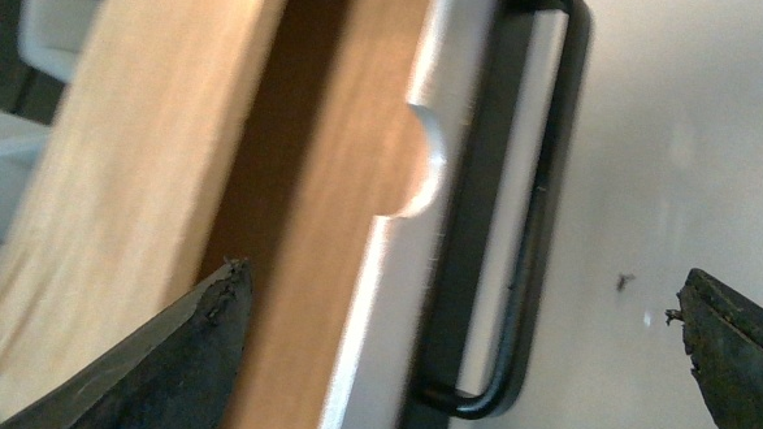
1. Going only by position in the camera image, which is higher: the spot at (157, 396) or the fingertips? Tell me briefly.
In the camera image, the fingertips appear higher than the spot at (157, 396).
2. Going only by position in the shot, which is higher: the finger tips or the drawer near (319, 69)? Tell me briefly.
The drawer near (319, 69) is higher in the shot.
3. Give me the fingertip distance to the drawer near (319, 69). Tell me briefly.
I estimate 26.5 centimeters.
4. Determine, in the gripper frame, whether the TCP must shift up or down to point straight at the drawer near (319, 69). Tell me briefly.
Move down.
